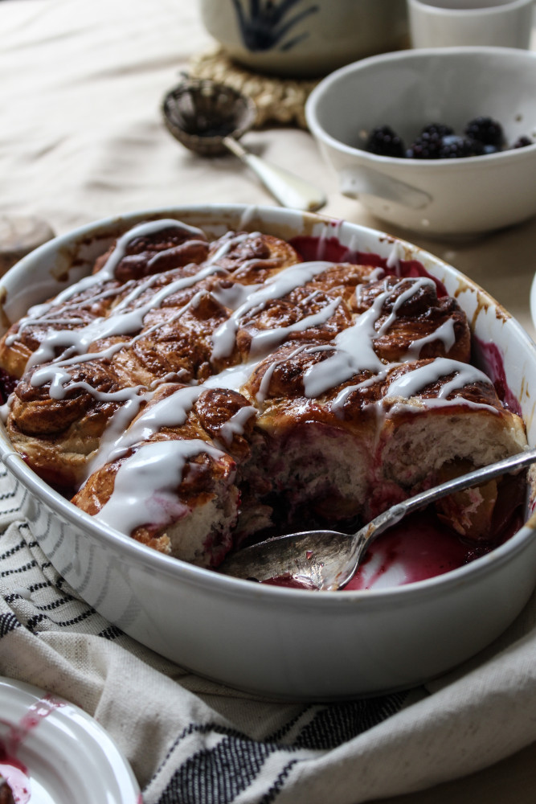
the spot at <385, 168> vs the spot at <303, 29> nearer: The spot at <385, 168>.
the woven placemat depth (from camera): 87.5 centimeters.
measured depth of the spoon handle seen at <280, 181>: 77.2 centimeters.
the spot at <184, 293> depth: 63.1 centimeters.
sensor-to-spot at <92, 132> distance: 89.2 centimeters.
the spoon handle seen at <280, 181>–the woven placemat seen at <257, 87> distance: 13.6 centimeters.
